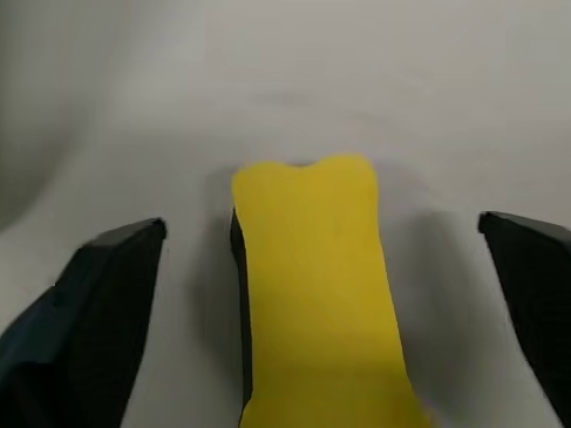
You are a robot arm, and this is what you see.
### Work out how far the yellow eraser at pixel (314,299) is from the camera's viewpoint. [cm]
9.8 cm

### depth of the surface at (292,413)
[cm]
8.7 cm

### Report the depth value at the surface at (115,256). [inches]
3.0 in

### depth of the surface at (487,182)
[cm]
12.8 cm

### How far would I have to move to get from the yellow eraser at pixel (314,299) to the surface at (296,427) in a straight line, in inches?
1.0 in

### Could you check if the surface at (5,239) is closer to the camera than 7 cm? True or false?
false

